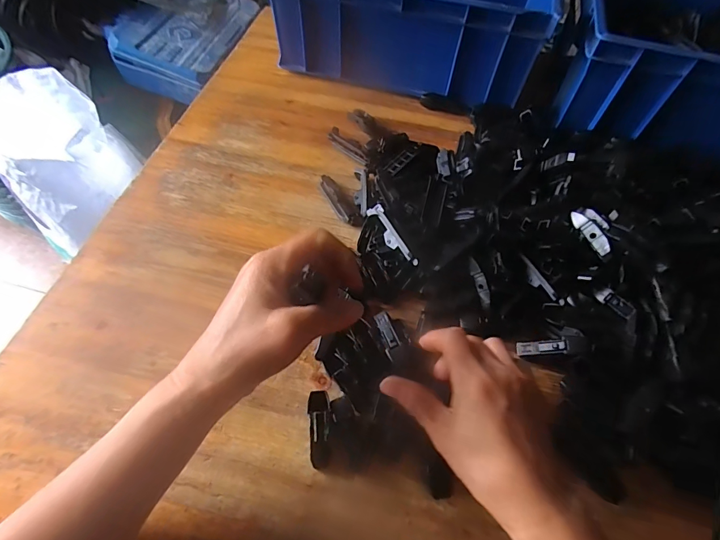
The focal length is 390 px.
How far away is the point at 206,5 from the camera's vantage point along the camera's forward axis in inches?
48.10

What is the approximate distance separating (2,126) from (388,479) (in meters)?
0.667

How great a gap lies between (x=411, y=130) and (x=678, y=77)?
276mm

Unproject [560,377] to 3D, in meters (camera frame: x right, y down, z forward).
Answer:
(0.165, 0.088, 0.323)

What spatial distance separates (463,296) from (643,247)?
0.146 meters

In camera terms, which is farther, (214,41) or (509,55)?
(214,41)

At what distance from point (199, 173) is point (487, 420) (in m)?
0.381

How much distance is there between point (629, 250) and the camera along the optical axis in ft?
1.039

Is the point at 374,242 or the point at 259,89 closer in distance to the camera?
the point at 374,242

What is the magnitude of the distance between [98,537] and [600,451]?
32.3 centimetres

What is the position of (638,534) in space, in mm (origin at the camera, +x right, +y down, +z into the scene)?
(186, 176, 262)

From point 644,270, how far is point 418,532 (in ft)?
0.856

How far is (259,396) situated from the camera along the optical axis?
31.0 cm

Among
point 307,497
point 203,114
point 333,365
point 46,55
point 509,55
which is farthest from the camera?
point 46,55

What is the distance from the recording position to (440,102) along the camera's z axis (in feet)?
1.693

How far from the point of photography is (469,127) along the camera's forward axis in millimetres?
498

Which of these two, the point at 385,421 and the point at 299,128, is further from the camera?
the point at 299,128

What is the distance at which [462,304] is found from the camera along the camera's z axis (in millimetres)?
347

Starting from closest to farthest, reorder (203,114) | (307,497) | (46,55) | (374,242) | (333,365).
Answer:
(307,497)
(333,365)
(374,242)
(203,114)
(46,55)

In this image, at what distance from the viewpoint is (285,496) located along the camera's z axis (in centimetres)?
27.5

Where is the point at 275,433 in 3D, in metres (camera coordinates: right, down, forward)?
(-0.063, 0.123, 0.296)

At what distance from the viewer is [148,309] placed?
35.6 cm

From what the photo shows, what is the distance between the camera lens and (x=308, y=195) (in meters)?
0.427
